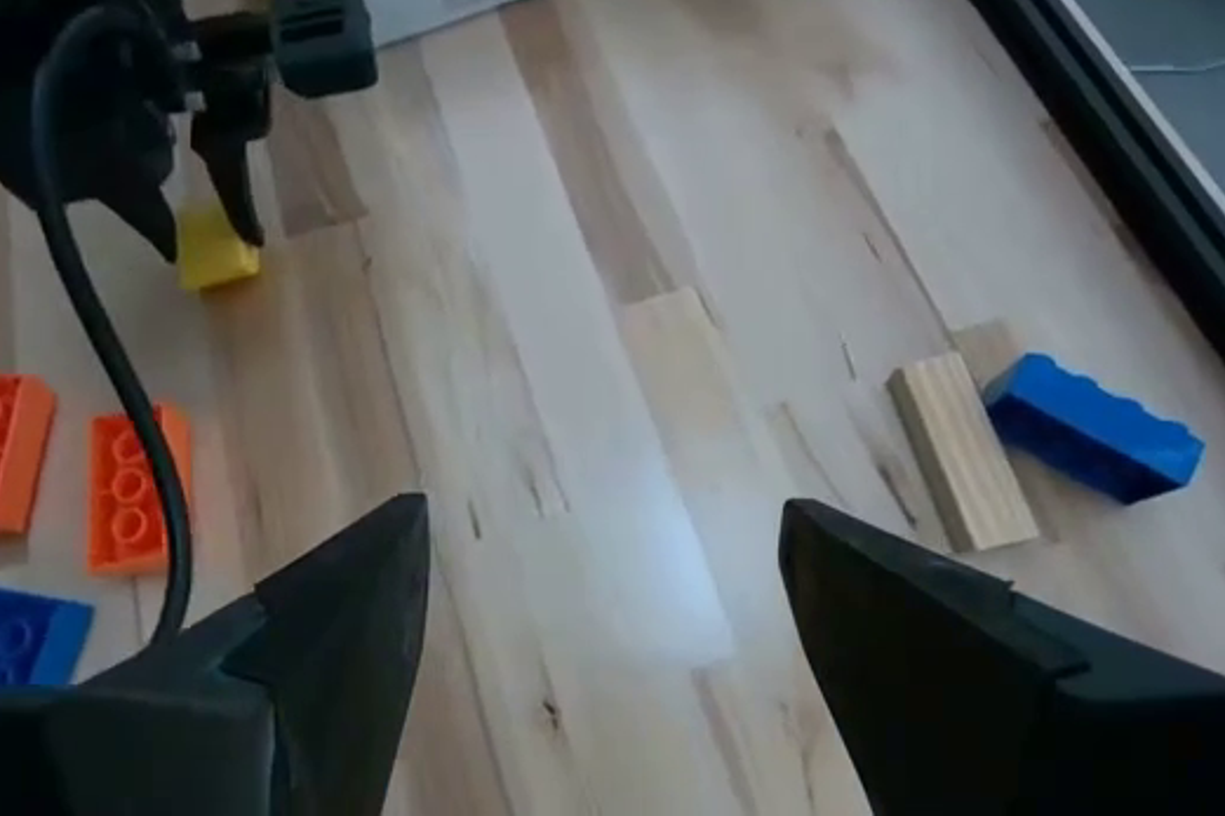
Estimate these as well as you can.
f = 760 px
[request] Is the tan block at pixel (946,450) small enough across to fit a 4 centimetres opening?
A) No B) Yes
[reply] B
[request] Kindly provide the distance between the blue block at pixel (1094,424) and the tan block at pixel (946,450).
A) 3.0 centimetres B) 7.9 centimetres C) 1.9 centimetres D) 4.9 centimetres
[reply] D
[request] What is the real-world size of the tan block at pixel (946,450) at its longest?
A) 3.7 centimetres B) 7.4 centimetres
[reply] B
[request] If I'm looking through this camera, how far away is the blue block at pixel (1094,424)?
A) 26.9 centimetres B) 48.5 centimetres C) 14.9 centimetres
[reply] A
